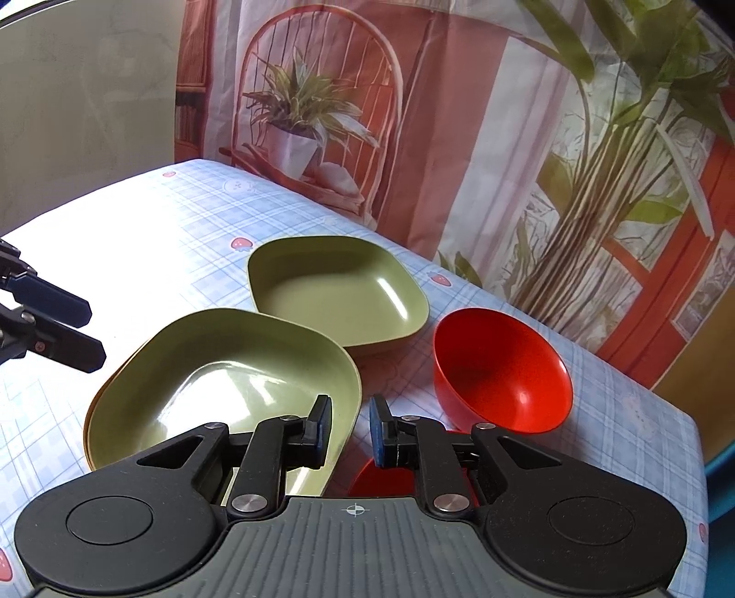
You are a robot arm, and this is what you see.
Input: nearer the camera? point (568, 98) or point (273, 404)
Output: point (273, 404)
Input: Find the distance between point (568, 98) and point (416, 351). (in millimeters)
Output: 358 mm
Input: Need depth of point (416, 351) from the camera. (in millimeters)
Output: 298 mm
